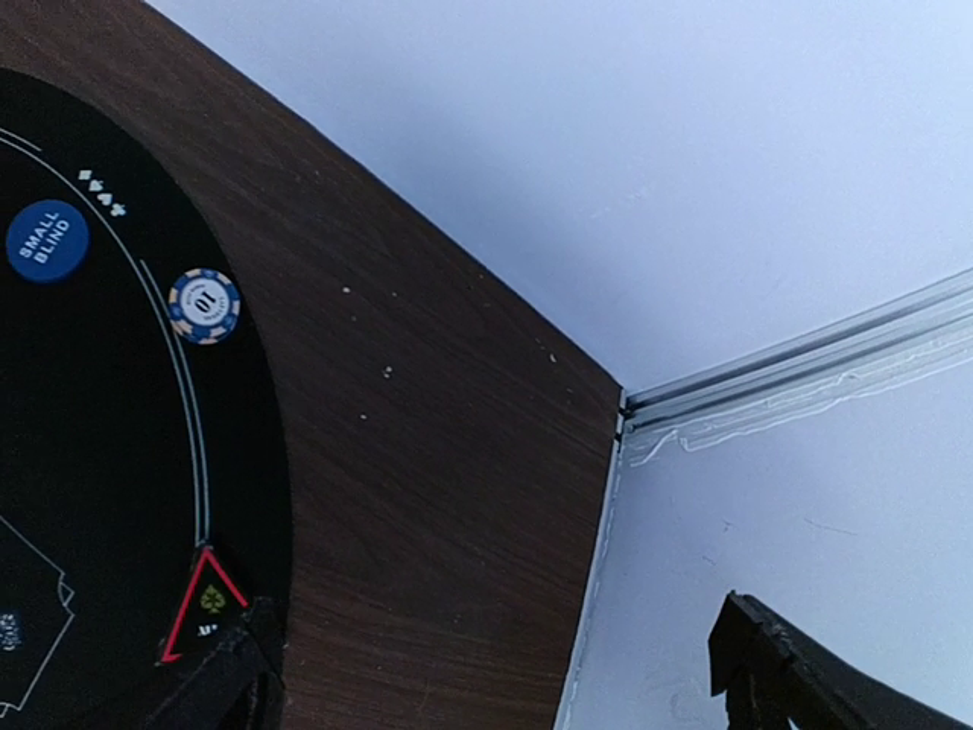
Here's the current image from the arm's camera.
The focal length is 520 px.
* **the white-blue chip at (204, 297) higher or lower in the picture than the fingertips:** Higher.
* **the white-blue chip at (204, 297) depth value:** 25 cm.
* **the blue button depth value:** 20 cm.
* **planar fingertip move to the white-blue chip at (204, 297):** 16 cm left, 2 cm up.
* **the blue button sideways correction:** 23 cm left.
